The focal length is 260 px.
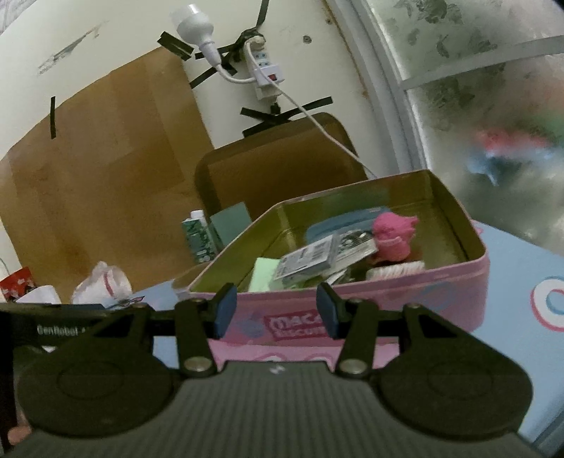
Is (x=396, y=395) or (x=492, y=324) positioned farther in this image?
(x=492, y=324)

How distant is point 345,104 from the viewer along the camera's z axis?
23.11 inches

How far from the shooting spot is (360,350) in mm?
63

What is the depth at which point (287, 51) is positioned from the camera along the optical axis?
0.54m

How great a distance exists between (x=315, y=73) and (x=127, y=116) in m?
0.46

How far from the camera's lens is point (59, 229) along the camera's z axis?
1.784 feet

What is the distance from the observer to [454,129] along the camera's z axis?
421mm

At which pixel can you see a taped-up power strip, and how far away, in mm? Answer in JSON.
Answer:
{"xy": [264, 70], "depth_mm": 479}

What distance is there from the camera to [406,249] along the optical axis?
28.8 centimetres

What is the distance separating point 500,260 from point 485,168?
269 mm

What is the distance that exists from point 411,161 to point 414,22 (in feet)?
1.14

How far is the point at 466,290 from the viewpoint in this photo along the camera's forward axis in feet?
0.50

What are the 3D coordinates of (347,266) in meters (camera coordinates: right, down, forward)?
(0.080, 0.045, 0.291)

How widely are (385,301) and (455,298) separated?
56mm

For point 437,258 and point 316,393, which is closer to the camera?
point 316,393

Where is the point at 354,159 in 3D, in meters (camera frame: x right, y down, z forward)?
(0.181, -0.158, 0.584)

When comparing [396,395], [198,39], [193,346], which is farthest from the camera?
[198,39]

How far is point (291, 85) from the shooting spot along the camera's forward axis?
560mm
